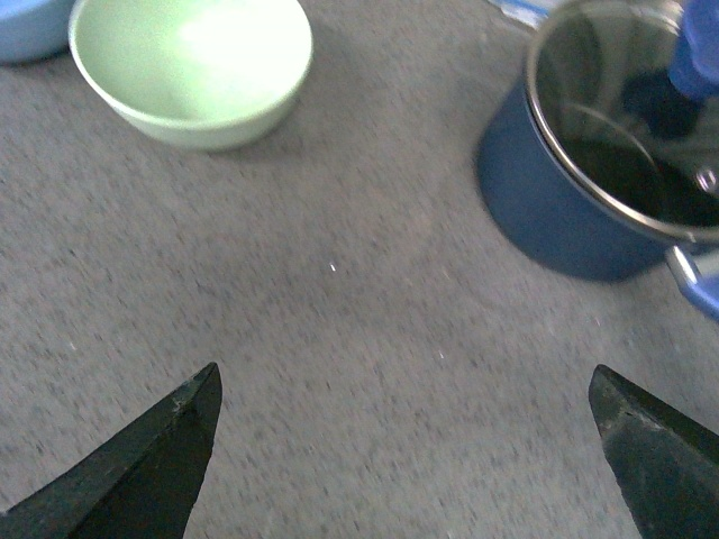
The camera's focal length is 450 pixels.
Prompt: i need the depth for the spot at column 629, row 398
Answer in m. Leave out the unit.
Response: 0.087

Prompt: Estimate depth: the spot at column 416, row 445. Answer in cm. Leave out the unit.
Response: 25.5

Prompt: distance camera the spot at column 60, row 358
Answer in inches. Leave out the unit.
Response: 9.5

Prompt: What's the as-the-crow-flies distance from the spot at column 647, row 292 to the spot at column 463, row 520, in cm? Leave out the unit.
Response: 20.4

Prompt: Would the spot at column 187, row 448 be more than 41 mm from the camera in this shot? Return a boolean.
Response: True

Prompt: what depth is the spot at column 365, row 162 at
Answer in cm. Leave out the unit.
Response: 31.4

